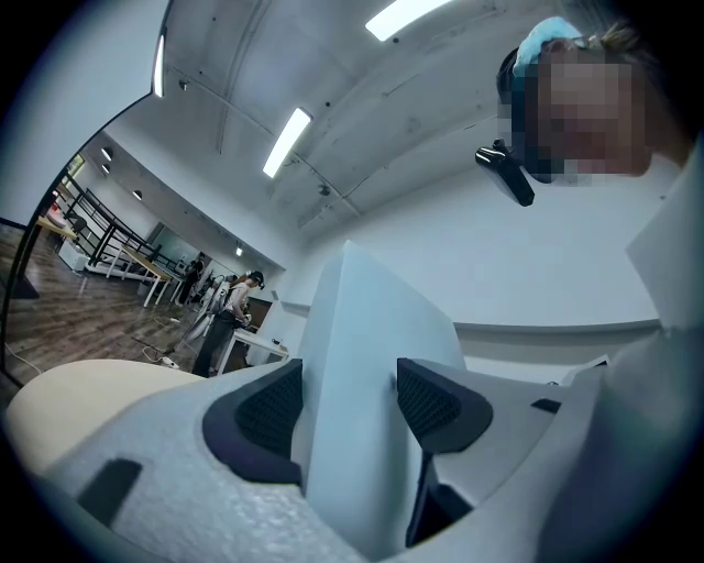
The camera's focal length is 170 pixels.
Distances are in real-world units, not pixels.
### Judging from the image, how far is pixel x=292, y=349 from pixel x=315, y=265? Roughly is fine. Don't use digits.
Five feet

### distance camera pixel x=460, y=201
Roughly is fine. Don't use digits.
Five feet

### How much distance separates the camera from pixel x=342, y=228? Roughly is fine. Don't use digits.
Ten feet

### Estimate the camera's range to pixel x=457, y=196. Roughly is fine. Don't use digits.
Five feet

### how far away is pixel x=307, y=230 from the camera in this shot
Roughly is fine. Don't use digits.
Eleven feet

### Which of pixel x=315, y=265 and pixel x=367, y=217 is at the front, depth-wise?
Pixel x=367, y=217

